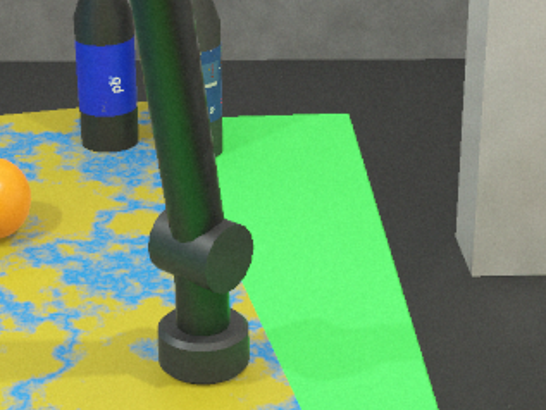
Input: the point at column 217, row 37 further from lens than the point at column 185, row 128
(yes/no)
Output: Yes
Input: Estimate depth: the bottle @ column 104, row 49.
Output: 1.4 m
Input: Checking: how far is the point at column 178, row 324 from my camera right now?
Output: 1.0 m
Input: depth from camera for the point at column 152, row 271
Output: 1.2 m
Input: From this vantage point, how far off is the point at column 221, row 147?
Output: 1.4 m
